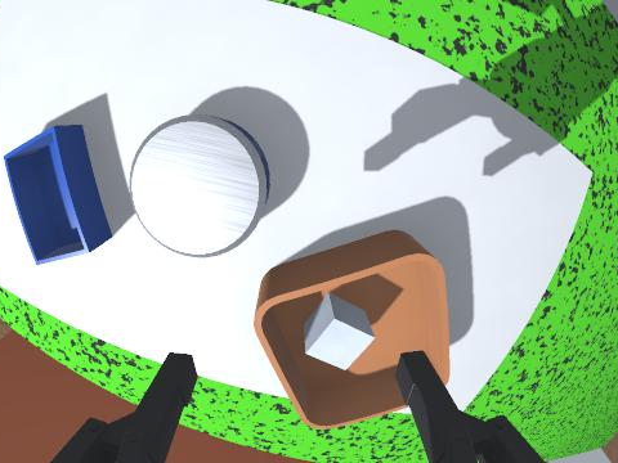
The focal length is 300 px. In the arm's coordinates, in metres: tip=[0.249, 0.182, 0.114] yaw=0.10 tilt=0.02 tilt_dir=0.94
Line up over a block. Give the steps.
Block: at (337, 332)
Where the gripper would land: (293, 254)
Gap right in the picture ≈ 0.028 m
Gap up in the picture ≈ -0.041 m
Picture right, in the arm's axes = (cos(yaw), sin(yaw)) = (cos(0.10), sin(0.10)) = (0.995, 0.100)
Picture up, in the arm's axes = (-sin(yaw), cos(yaw)) = (-0.100, 0.995)
Move = gap right * picture right + gap up * picture up = 0.028 * (0.995, 0.100) + (-0.041) * (-0.100, 0.995) = (0.032, -0.038) m
Target = tip + move = (0.249, 0.182) + (0.032, -0.038) = (0.281, 0.144) m
Length of the move = sqrt(0.032^2 + (-0.038)^2) = 0.050 m
Lined up before moving (within 0.02 m)? 0.050 >= 0.02, so no
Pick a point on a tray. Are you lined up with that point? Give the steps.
Tray: at (389, 308)
Where the gripper would land: (293, 254)
Gap right in the picture ≈ 0.074 m
Gap up in the picture ≈ -0.047 m
Picture right, in the arm's axes = (cos(yaw), sin(yaw)) = (cos(0.10), sin(0.10)) = (0.995, 0.100)
Picture up, in the arm's axes = (-sin(yaw), cos(yaw)) = (-0.100, 0.995)
Move = gap right * picture right + gap up * picture up = 0.074 * (0.995, 0.100) + (-0.047) * (-0.100, 0.995) = (0.078, -0.039) m
Target = tip + move = (0.249, 0.182) + (0.078, -0.039) = (0.327, 0.143) m
Length of the move = sqrt(0.078^2 + (-0.039)^2) = 0.087 m
Lined up (within 0.02 m)? 0.087 >= 0.02, so no
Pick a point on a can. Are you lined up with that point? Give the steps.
Can: at (200, 185)
Where the gripper would land: (293, 254)
Gap right in the picture ≈ -0.052 m
Gap up in the picture ≈ 0.055 m
Picture right, in the arm's axes = (cos(yaw), sin(yaw)) = (cos(0.10), sin(0.10)) = (0.995, 0.100)
Picture up, in the arm's axes = (-sin(yaw), cos(yaw)) = (-0.100, 0.995)
Move = gap right * picture right + gap up * picture up = -0.052 * (0.995, 0.100) + 0.055 * (-0.100, 0.995) = (-0.057, 0.050) m
Target = tip + move = (0.249, 0.182) + (-0.057, 0.050) = (0.192, 0.232) m
Length of the move = sqrt((-0.057)^2 + 0.050^2) = 0.076 m
Lined up (within 0.02 m)? 0.076 >= 0.02, so no
